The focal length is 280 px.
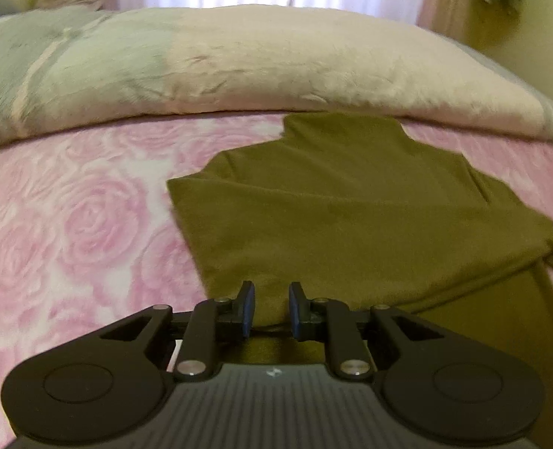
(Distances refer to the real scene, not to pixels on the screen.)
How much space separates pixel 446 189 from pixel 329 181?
0.510 ft

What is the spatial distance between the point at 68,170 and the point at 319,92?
0.36 meters

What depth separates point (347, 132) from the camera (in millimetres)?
342

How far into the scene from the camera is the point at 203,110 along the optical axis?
1.174 ft

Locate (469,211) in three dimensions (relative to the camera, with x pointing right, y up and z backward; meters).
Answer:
(0.213, 0.014, -0.256)

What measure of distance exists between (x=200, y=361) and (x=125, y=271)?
0.599ft

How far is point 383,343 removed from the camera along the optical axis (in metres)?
0.08

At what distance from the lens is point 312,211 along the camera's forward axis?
235mm

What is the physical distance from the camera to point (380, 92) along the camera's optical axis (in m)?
0.38

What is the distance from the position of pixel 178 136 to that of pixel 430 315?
34.5cm

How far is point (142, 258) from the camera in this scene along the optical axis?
22.1cm

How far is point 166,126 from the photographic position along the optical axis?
1.146ft

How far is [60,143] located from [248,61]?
307 millimetres

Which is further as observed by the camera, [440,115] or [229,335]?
[440,115]

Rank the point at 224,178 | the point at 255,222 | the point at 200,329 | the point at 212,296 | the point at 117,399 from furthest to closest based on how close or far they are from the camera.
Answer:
the point at 224,178, the point at 255,222, the point at 212,296, the point at 200,329, the point at 117,399

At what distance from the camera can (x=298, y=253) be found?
8.12 inches

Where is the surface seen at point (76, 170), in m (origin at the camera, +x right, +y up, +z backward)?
(-0.253, 0.067, -0.282)

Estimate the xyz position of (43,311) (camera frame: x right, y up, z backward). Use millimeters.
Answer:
(-200, -76, -169)

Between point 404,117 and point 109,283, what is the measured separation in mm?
497

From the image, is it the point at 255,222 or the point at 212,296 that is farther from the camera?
the point at 255,222

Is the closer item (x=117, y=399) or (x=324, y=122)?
(x=117, y=399)

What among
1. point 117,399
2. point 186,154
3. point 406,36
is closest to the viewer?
point 117,399

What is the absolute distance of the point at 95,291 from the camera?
0.19 metres
